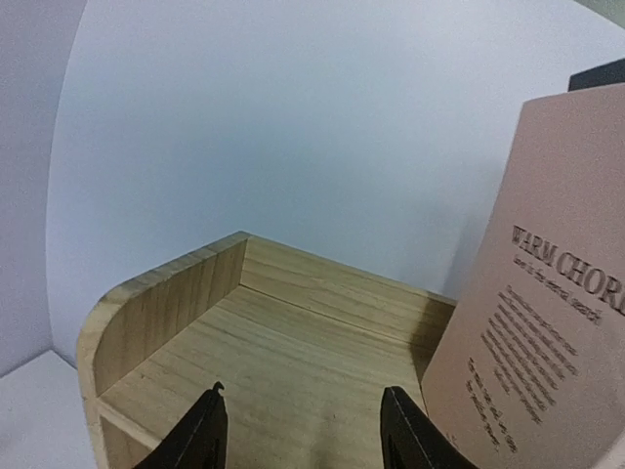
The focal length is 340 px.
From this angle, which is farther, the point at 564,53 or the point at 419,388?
the point at 564,53

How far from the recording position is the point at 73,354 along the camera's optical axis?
621 mm

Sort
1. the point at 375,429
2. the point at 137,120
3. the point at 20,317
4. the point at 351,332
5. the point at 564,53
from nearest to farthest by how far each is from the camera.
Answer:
the point at 375,429 < the point at 351,332 < the point at 564,53 < the point at 137,120 < the point at 20,317

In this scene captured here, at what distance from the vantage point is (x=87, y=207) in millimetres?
523

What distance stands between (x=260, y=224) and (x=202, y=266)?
0.761ft

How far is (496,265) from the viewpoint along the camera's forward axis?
7.11 inches

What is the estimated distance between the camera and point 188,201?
47.8cm

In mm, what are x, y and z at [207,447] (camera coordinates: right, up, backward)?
(-26, -56, -74)

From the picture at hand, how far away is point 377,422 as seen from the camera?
0.609 feet

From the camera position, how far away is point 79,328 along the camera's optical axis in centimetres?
59.5

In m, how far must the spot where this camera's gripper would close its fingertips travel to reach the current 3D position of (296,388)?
0.119

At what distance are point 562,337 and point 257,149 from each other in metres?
0.408

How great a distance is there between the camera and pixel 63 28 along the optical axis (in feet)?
1.397

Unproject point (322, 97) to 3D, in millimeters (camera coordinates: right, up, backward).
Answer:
(22, 179, -411)

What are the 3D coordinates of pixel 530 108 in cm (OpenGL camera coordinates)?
(14.1, 7.9, -16.8)

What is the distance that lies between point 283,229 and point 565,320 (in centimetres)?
37.7

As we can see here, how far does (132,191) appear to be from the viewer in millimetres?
496

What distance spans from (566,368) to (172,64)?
0.557 m

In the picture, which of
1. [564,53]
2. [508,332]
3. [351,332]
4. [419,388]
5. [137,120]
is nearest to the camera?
[508,332]

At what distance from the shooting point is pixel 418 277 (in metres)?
0.433

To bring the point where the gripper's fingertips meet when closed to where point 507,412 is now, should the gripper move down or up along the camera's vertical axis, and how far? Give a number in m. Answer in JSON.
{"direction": "down", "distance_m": 0.032}

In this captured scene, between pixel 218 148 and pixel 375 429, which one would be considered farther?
pixel 218 148

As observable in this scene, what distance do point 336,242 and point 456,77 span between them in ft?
0.896

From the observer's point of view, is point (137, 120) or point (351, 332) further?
point (137, 120)

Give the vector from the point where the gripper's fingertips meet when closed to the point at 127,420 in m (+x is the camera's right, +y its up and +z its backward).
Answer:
(-0.092, -0.044, -0.046)

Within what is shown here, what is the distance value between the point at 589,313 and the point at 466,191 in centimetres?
33.0

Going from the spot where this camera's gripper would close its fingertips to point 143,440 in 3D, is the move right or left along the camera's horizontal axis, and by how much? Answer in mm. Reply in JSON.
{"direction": "left", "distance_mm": 83}
